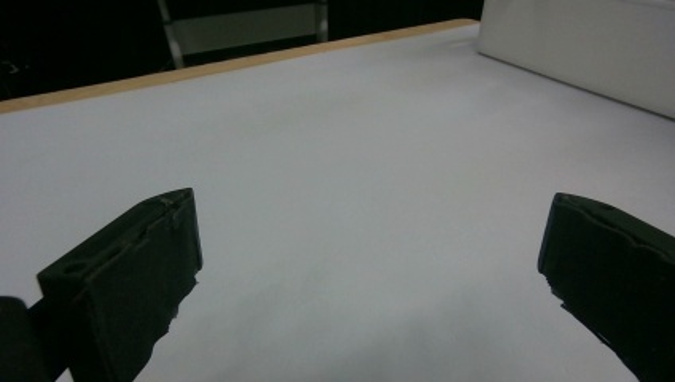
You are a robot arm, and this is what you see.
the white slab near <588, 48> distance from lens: 0.36m
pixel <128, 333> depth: 0.06m
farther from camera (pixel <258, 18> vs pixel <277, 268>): Pixel <258, 18>
